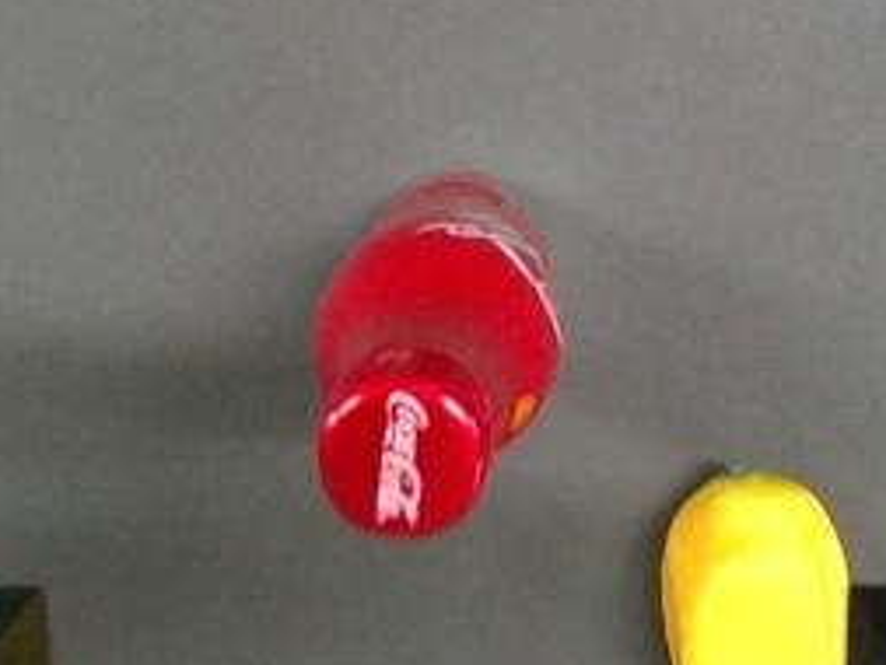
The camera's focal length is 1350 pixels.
I'd like the distance from the camera to the red round cap at (404, 453).
(1) 363 millimetres
(2) 204 millimetres
Answer:
2
What gripper opening do I need for the red round cap at (404, 453)?
Answer:
26 millimetres.
